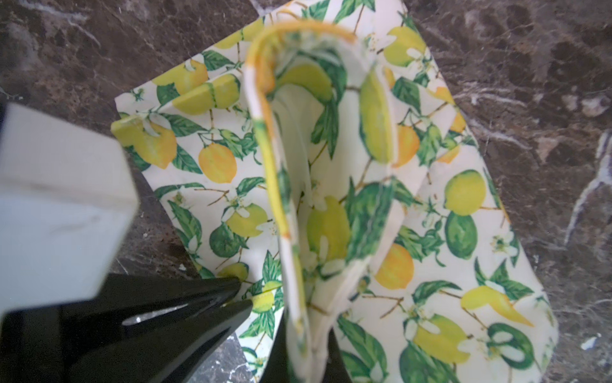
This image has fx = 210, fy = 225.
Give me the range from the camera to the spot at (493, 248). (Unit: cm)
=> 13 centimetres
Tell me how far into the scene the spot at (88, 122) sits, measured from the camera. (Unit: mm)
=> 146 millimetres
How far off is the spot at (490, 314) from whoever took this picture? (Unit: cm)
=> 13 centimetres
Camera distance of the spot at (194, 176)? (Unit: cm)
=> 13 centimetres
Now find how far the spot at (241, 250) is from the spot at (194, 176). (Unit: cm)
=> 5 centimetres
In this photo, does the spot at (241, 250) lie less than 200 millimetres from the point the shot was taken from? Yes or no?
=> yes
